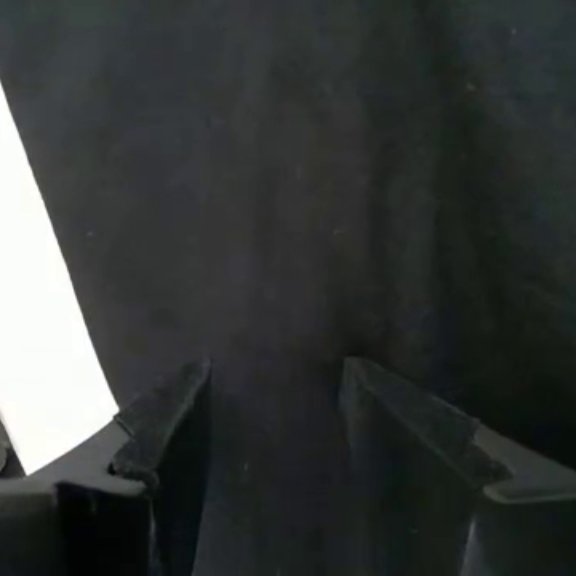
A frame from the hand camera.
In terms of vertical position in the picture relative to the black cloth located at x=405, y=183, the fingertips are further down.
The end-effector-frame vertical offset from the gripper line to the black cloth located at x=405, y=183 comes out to 4 cm up.
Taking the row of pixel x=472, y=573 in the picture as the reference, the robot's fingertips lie above it.
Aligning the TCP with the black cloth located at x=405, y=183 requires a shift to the right.
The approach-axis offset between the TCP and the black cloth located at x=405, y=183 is 2 cm.
